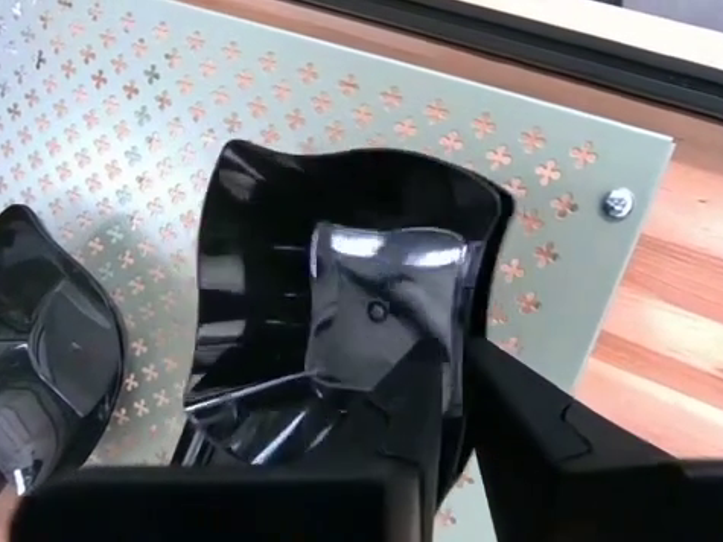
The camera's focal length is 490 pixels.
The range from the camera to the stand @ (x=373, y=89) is 16.3 cm.
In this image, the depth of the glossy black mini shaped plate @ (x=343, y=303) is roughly 12.5 cm.
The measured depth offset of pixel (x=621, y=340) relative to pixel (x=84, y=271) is 7.6 cm.
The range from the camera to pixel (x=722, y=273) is 24.1 cm.
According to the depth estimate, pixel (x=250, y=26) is 17.7 cm from the camera.
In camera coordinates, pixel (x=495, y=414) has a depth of 7.8 cm.
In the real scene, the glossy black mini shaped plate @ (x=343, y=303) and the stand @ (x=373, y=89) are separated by 7.9 cm, point to point.
